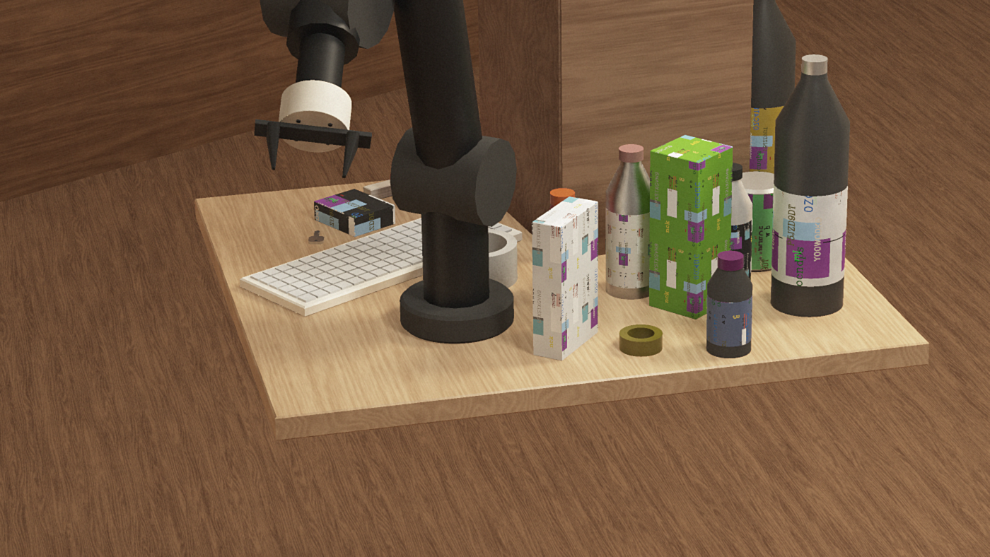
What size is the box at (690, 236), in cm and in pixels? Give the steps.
Actual size ≈ 21.7 cm
Edges: (690, 317), (691, 136)
Apparent size = √((691 - 690)² + (317 - 136)²) = 181 px
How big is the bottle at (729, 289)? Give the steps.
Actual size ≈ 12.6 cm
Edges: (729, 251), (729, 358)
Apparent size = 358 - 251 = 107 px
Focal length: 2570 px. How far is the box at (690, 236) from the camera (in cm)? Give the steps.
Depth = focal length · actual size / apparent size = 2570 · 21.7 / 181 = 308.1 cm
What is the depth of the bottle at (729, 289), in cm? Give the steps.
Depth = focal length · actual size / apparent size = 2570 · 12.6 / 107 = 302.6 cm
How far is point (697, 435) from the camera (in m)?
4.435
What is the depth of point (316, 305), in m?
3.116
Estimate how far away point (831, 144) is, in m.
3.006
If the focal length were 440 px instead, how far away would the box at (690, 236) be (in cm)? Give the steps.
Depth = focal length · actual size / apparent size = 440 · 21.7 / 181 = 52.8 cm
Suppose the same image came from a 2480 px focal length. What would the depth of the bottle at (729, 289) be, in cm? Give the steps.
Depth = focal length · actual size / apparent size = 2480 · 12.6 / 107 = 292.0 cm
